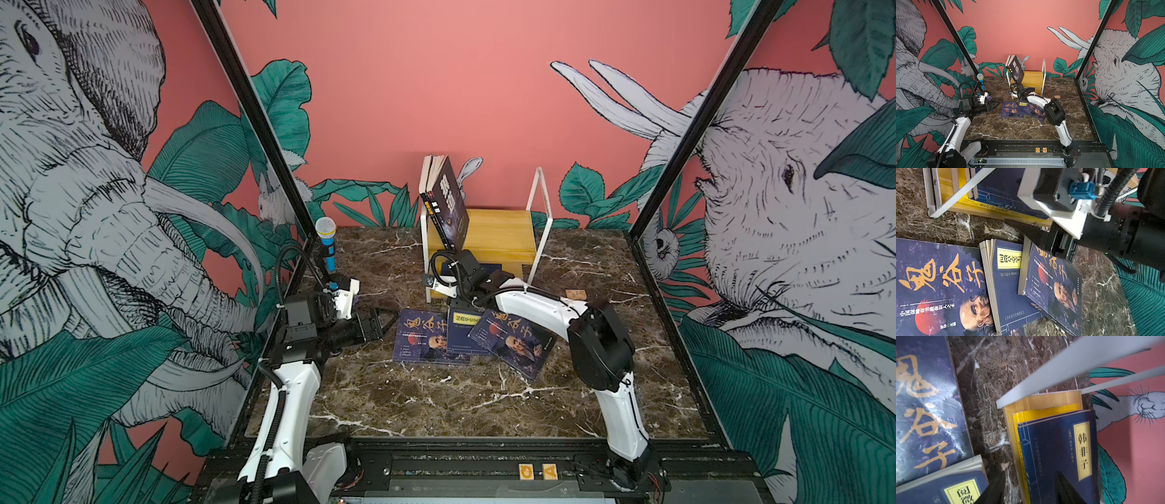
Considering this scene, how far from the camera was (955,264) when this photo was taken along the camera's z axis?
10.87 inches

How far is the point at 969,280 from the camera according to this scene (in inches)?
11.41

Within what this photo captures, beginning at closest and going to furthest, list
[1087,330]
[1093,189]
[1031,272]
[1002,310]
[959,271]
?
[1093,189], [959,271], [1002,310], [1031,272], [1087,330]

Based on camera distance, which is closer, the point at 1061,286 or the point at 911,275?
the point at 911,275

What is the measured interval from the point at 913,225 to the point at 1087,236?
0.221 meters

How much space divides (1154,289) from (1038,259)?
59.4 centimetres

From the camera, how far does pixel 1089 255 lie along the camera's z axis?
2.213ft

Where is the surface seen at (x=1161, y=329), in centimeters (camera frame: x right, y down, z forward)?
(45.2, 25.4, 80.4)

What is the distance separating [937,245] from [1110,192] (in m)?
0.200

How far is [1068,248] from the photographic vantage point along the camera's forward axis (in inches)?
9.81

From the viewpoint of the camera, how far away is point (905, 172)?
0.915 feet

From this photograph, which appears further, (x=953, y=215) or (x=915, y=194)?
(x=953, y=215)

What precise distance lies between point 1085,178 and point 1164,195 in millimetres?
68

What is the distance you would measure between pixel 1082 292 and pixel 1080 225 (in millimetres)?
367

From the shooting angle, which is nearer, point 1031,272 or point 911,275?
point 911,275

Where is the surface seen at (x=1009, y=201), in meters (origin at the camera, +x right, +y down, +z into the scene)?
(-0.036, -0.076, 0.331)

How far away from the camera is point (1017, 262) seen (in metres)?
0.375

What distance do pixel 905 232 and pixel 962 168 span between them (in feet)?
0.384

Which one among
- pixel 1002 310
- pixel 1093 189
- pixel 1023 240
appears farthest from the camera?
pixel 1023 240

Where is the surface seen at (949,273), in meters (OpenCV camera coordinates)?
(-0.107, 0.026, 0.265)

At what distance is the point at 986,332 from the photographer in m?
0.291

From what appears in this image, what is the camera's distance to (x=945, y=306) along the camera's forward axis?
9.94 inches

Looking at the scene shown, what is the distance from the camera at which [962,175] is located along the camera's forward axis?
0.292 meters
